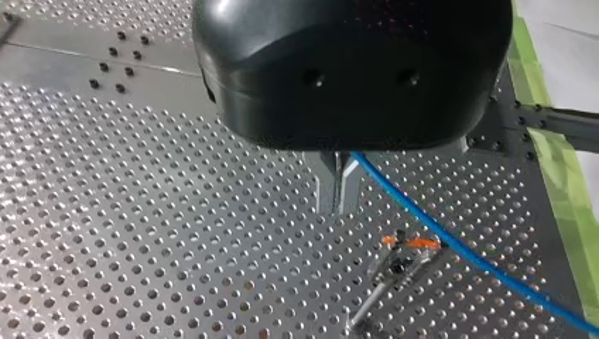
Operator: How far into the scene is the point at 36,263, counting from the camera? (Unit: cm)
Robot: Approximately 37.6cm.
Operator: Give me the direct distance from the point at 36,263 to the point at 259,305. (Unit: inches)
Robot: Approximately 7.8in.
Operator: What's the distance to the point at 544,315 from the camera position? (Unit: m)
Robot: Approximately 0.415m.
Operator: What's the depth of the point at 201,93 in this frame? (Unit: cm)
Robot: Approximately 51.7cm.
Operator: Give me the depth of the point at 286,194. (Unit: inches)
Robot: Approximately 17.8in.
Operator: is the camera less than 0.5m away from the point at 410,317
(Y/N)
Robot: Y.
